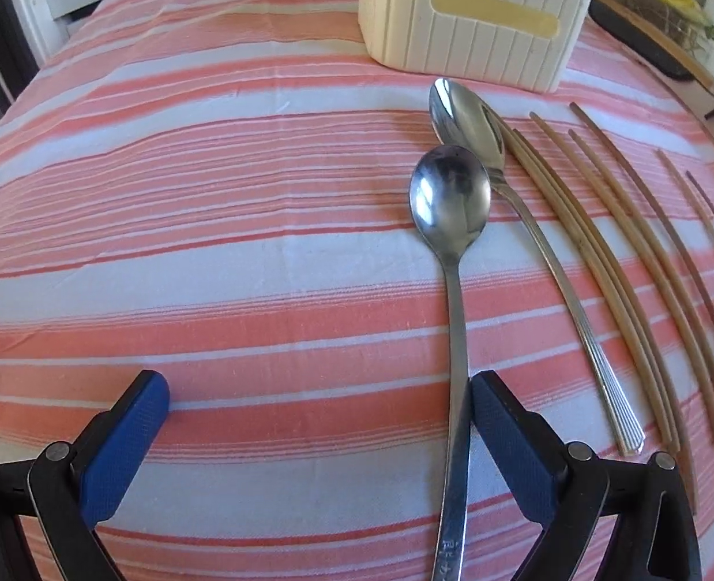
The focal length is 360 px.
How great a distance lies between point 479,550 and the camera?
87 mm

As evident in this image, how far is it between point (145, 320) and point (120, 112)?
15.6 cm

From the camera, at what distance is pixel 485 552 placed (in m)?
0.087

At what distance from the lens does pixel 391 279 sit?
131mm

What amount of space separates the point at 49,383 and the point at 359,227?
5.54 inches

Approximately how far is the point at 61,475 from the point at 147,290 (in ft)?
0.272

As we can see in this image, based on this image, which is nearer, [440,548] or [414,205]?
[440,548]

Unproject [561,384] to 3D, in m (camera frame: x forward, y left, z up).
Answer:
(0.116, -0.078, -0.036)

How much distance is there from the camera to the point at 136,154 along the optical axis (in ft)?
0.503

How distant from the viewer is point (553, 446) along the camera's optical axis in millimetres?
71

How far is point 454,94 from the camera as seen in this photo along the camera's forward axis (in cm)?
16.1

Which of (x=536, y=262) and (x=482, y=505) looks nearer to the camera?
(x=482, y=505)

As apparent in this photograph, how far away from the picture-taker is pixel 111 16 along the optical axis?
0.299 m

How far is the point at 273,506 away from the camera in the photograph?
0.296 ft

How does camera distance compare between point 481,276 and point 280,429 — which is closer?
point 280,429

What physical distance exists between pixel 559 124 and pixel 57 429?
0.319 m

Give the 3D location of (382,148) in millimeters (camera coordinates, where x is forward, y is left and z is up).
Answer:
(165, -14, 69)

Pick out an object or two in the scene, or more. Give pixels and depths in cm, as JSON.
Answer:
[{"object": "larger spoon", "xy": [547, 251], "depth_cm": 14.4}, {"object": "small spoon", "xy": [453, 297], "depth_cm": 12.9}, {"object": "cream utensil holder", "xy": [470, 19], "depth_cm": 17.1}]
